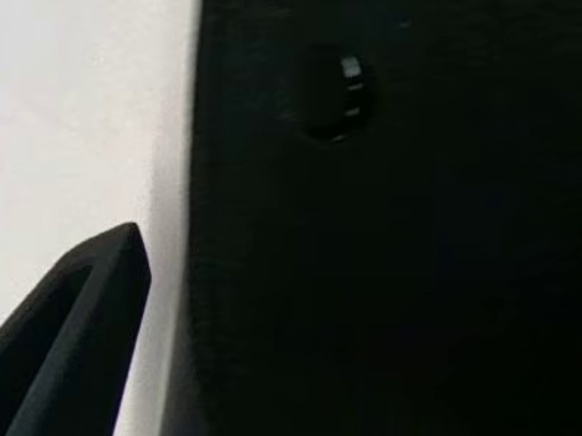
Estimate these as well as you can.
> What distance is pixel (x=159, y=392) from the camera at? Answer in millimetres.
154
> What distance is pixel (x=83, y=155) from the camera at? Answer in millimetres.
147
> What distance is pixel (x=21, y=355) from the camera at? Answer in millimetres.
101
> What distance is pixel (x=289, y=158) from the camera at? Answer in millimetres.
109
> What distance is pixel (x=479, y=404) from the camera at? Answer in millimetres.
105
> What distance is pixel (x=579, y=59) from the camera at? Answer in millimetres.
92
